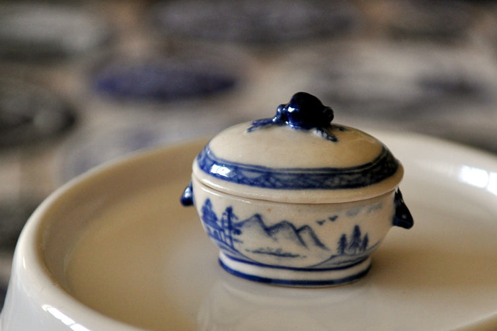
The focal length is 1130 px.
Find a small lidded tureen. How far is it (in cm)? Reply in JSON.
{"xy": [297, 197], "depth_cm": 17.7}
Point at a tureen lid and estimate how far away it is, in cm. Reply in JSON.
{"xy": [298, 159], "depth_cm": 17.8}
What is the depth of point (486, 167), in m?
0.223
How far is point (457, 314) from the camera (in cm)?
17.7
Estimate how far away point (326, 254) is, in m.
0.183
